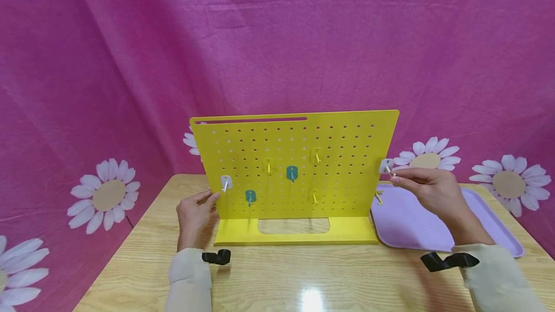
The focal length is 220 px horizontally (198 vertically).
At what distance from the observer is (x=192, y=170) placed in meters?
0.757

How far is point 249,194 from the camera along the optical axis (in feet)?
1.758

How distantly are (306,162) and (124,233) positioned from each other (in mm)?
504

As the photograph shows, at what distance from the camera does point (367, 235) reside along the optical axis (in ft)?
1.743

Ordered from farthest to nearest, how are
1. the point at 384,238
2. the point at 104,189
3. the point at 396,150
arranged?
the point at 396,150, the point at 384,238, the point at 104,189

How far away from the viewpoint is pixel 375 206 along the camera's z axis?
0.602 metres

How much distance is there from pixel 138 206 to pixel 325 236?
506 mm

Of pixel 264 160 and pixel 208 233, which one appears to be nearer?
pixel 264 160

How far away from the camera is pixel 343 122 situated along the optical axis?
422 millimetres

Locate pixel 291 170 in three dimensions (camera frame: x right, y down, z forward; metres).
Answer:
(0.039, 0.035, 0.490)

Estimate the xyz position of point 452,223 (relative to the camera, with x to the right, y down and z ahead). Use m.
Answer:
(0.284, 0.119, 0.347)

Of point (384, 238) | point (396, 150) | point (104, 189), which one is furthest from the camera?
point (396, 150)

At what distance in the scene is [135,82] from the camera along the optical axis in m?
0.537

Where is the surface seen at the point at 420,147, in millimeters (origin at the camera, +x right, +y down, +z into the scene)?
(397, -26, 590)

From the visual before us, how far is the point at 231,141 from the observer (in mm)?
450

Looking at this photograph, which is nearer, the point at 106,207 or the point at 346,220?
the point at 106,207

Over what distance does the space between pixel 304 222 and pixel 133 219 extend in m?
0.456

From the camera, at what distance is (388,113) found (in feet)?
1.330

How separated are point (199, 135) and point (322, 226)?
15.46 inches

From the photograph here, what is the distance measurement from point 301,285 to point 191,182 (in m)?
0.472

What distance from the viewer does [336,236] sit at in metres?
0.536

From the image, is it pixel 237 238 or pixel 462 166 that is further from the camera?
pixel 462 166

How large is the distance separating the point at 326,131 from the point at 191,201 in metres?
0.342
